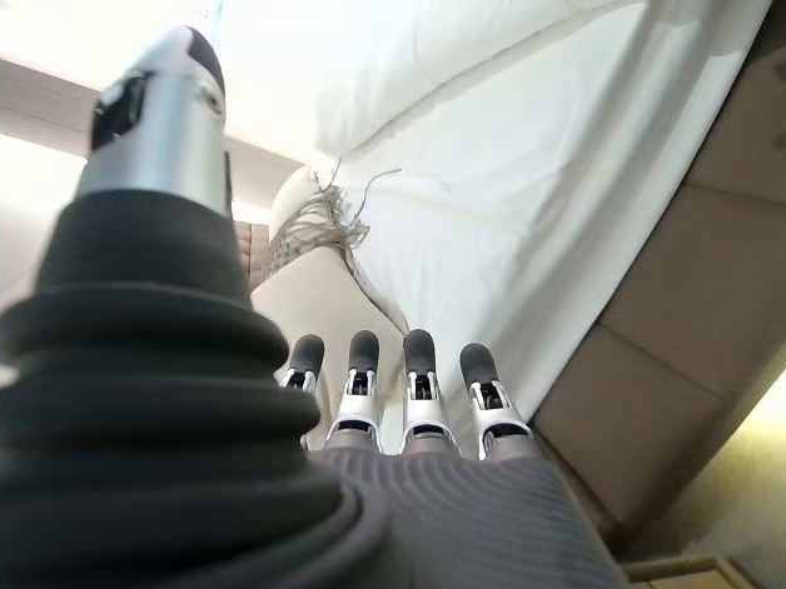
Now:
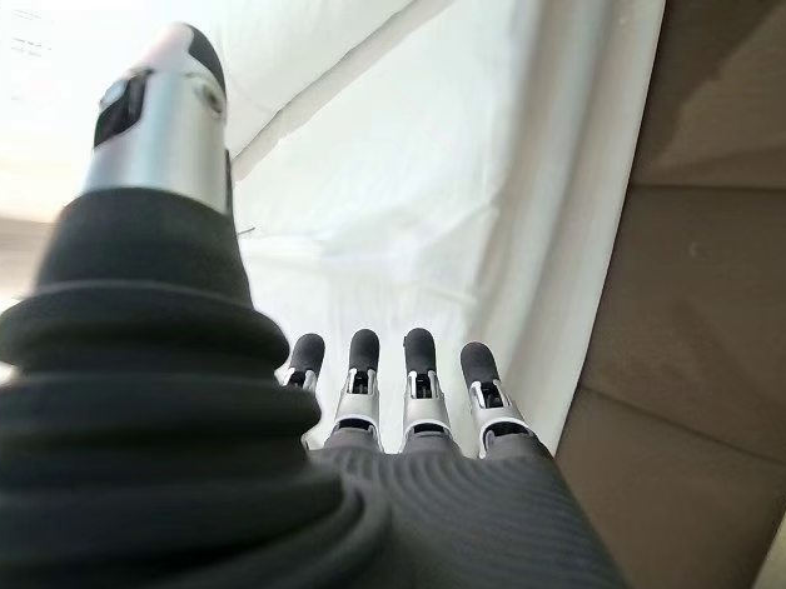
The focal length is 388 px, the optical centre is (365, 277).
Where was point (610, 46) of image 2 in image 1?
[693, 75]
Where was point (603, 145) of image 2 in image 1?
[668, 148]
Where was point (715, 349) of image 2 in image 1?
[696, 311]
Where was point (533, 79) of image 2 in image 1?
[615, 92]
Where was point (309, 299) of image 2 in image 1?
[424, 224]
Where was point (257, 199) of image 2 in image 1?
[410, 148]
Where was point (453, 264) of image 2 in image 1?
[521, 209]
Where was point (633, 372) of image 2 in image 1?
[637, 318]
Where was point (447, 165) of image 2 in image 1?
[539, 142]
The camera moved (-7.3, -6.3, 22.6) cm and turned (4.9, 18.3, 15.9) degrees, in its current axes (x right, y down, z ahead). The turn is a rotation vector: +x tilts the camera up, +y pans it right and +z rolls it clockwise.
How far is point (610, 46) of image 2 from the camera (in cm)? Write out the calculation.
Same point in image 1: (693, 75)
Lens distortion: too large to triangulate
Depth ≈ 35.8 cm
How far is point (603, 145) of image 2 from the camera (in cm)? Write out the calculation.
Same point in image 1: (668, 148)
Lens distortion: too large to triangulate
Depth ≈ 37.5 cm
